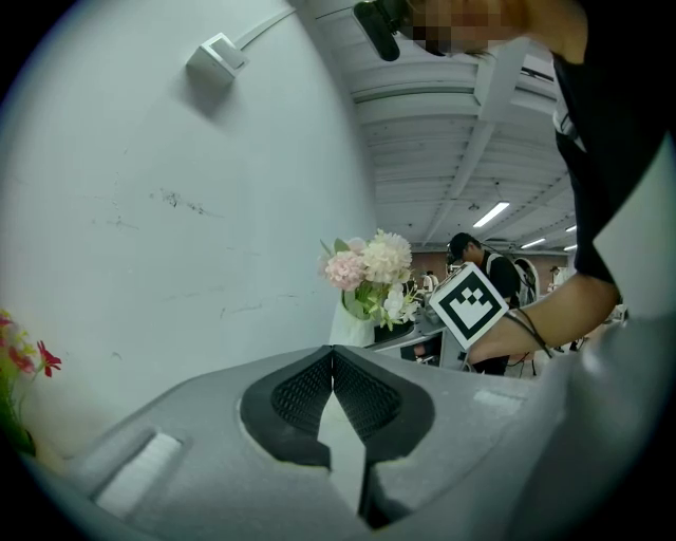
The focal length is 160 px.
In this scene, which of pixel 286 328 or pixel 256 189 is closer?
pixel 256 189

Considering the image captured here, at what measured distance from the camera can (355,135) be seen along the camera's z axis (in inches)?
41.68

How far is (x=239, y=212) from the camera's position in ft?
0.804

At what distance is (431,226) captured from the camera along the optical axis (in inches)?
147.80

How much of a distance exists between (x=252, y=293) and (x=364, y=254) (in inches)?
8.87

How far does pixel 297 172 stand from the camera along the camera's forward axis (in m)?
0.402

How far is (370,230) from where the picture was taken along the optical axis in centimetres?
150.2

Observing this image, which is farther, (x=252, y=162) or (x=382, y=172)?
(x=382, y=172)

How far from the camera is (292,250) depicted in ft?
1.280

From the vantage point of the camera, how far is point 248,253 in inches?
10.52

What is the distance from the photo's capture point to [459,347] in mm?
130

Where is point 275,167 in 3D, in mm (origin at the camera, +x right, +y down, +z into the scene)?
(-141, -232, 319)

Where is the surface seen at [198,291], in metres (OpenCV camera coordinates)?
(-0.192, 0.032, 0.180)

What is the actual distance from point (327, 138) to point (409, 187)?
7.789 feet

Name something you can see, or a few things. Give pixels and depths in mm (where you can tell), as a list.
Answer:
- marker cube [469, 306]: 129 mm
- white vase [352, 330]
- pale wall [158, 212]

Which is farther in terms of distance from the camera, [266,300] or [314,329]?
[314,329]

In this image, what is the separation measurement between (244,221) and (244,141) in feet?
0.531

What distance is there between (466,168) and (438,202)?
124.7 cm
